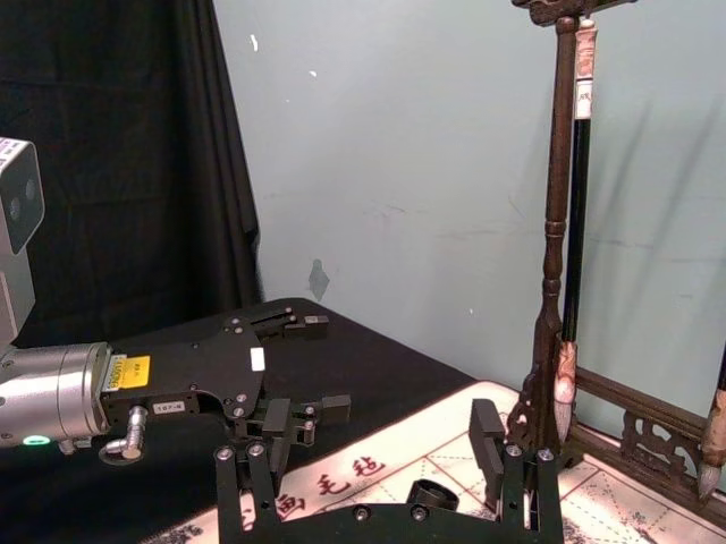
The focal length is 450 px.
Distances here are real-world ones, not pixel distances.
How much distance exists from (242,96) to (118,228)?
0.332 meters

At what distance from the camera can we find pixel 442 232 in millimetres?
518

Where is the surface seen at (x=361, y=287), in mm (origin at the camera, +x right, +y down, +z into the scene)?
(2, 23, 673)

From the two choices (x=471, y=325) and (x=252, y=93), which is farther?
(x=252, y=93)

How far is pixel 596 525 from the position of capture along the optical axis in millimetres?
305

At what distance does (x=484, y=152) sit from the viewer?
450 mm

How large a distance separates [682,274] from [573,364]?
0.413 feet

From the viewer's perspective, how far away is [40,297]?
2.353 ft

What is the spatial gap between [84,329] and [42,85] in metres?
0.398

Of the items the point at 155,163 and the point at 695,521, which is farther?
the point at 155,163

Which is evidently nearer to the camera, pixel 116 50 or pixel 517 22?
pixel 517 22

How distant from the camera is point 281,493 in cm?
35.5

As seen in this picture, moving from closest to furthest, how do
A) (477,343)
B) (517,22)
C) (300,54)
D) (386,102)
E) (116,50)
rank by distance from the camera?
(517,22)
(477,343)
(386,102)
(300,54)
(116,50)

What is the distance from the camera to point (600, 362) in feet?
1.293

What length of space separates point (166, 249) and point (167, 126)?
23.1 cm

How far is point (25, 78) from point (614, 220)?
81.9cm

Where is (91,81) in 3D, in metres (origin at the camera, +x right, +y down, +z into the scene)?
(-0.445, -0.317, 0.733)

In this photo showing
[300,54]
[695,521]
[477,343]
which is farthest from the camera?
[300,54]

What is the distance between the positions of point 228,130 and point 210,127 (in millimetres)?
38

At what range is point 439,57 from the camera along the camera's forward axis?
1.537 ft

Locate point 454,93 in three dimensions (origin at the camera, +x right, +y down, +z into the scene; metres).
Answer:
(0.098, -0.187, 0.465)

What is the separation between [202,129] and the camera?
81.4cm

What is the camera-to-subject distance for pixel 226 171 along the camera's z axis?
847 mm
